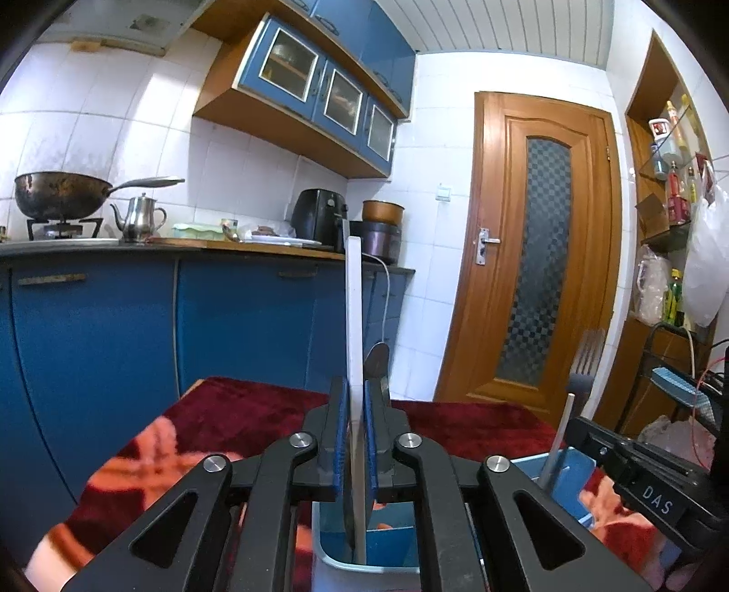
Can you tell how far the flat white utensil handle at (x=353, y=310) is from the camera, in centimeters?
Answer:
13.4
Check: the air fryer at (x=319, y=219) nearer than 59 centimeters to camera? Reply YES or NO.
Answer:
NO
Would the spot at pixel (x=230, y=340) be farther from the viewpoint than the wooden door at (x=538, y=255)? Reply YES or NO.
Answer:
NO
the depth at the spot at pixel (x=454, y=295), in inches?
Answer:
56.7
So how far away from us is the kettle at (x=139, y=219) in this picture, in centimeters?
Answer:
67.0
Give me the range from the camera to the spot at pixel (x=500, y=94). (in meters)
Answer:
1.076
